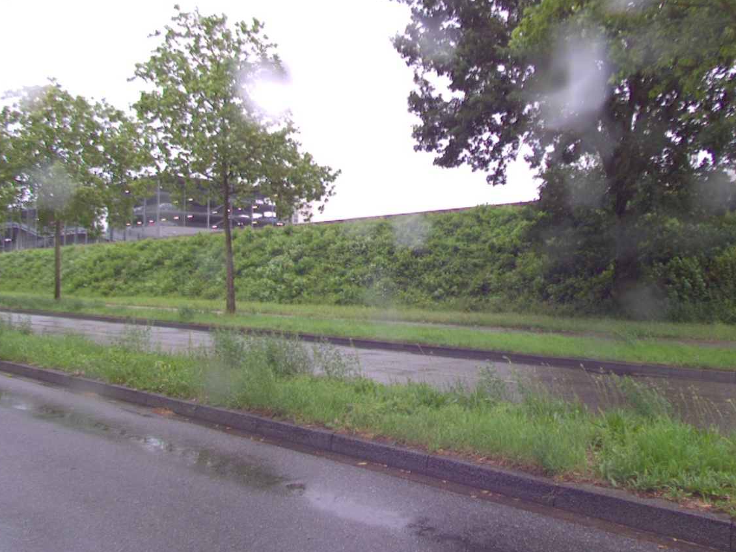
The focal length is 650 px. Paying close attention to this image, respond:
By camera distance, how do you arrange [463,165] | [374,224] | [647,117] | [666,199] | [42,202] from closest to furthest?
[666,199]
[647,117]
[463,165]
[42,202]
[374,224]

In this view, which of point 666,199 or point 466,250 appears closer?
point 666,199

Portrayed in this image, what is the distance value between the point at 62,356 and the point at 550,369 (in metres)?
8.48

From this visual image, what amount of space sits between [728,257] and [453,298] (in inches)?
470

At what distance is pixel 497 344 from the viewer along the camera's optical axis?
14.4 meters

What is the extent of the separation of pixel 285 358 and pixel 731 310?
62.2 ft

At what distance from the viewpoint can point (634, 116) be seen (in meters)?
23.5

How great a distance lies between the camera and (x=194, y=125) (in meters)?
21.5

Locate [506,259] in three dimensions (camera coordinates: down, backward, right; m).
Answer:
(-0.78, -31.38, 6.77)

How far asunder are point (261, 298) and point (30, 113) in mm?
15442

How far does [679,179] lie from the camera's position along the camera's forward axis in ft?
64.6

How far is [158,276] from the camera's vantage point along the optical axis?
53.6 m

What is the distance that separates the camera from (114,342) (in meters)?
11.0

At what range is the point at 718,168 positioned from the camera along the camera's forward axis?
77.6 ft

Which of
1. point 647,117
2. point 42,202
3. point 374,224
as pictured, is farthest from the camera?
point 374,224

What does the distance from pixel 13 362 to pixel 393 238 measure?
29436 millimetres

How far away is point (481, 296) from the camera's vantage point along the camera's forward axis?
30.1 meters

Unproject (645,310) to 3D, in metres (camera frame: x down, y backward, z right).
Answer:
(1.20, -23.38, 10.11)

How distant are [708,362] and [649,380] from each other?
39.7 inches

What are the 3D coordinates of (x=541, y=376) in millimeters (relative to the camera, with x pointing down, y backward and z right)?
(1647, -10903, 2933)

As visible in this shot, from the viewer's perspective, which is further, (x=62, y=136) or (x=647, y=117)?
(x=62, y=136)

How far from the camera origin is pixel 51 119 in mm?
32860
